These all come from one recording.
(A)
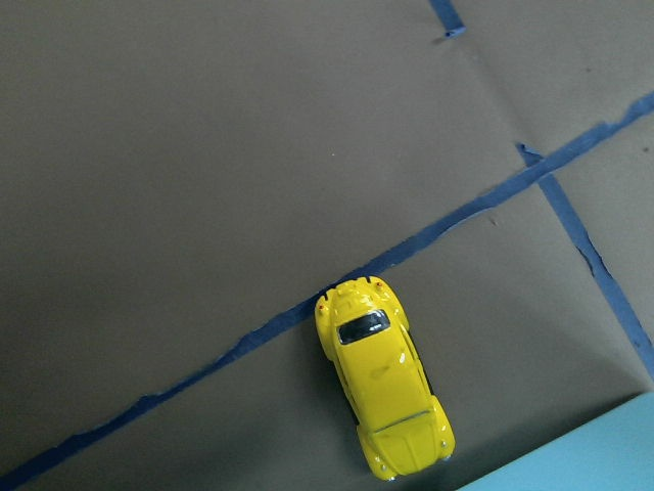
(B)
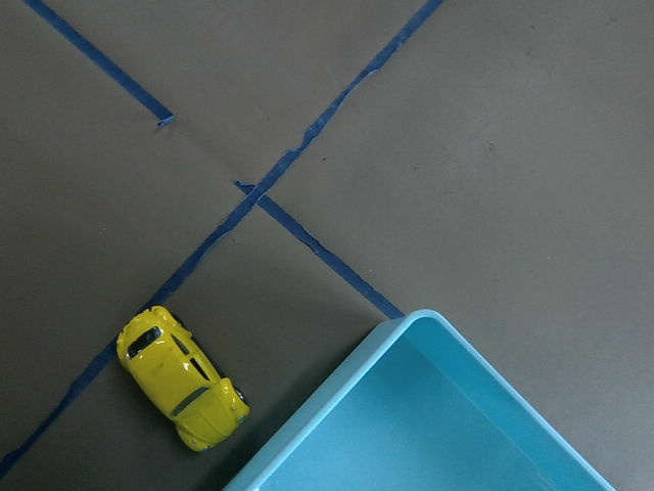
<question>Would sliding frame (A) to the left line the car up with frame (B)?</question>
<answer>Yes</answer>
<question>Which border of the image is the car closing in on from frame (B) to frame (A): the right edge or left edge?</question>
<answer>Right edge</answer>
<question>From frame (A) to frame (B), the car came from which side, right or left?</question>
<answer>Right</answer>
